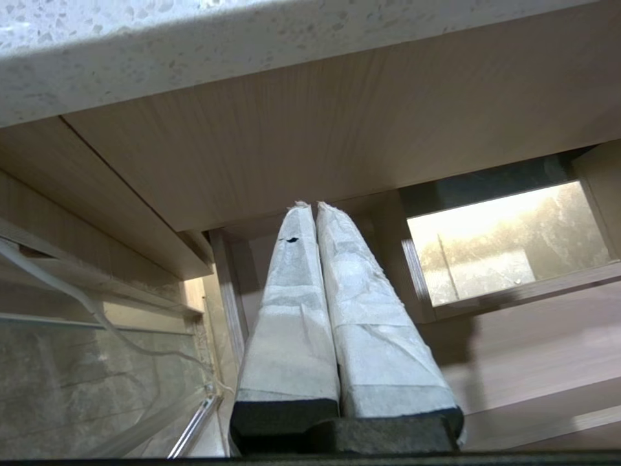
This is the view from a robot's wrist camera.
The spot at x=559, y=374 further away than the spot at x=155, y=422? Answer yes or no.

Yes.

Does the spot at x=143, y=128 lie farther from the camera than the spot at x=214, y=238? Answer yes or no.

No.

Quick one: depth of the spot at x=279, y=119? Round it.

26 centimetres from the camera.

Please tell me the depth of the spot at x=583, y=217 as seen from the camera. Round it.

It's about 74 centimetres away.

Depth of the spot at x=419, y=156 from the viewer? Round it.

Depth: 41 centimetres.

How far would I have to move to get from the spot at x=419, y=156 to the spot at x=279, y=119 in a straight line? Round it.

roughly 19 centimetres

